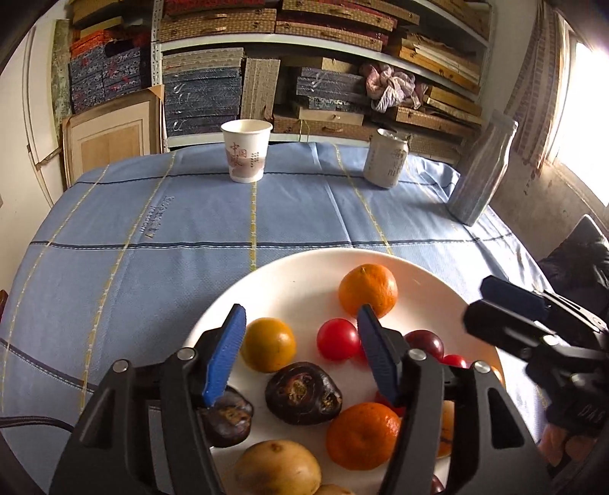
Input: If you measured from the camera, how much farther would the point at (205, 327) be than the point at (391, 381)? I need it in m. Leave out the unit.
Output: 0.069
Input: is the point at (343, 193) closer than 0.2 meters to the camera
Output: nope
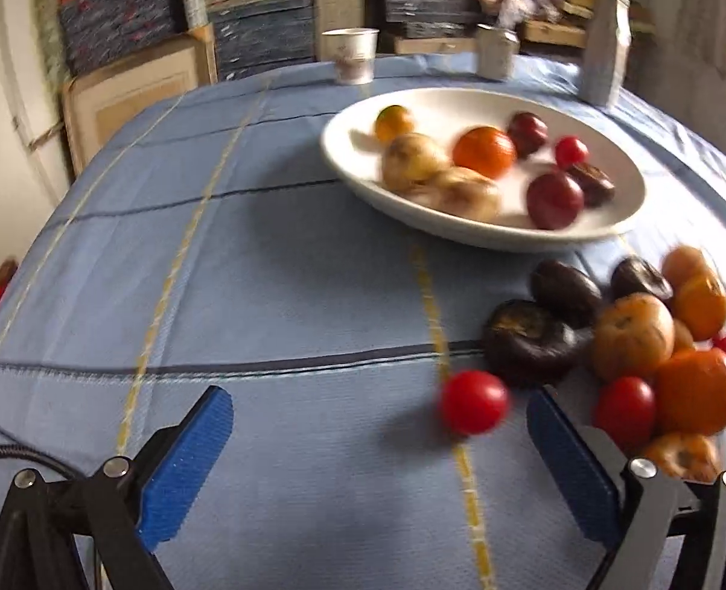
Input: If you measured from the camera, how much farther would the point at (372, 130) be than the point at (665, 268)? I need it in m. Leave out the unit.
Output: 0.113
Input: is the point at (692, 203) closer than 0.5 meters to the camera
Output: yep
